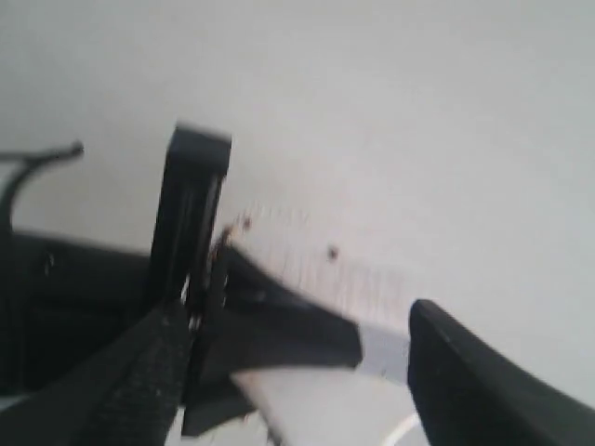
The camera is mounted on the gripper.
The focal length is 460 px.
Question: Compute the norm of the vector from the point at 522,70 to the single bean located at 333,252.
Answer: ~23.4 cm

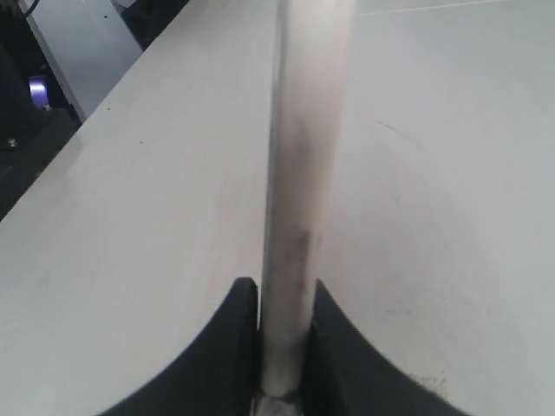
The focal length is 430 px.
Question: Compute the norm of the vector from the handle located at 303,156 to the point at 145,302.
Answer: ~24.5 cm

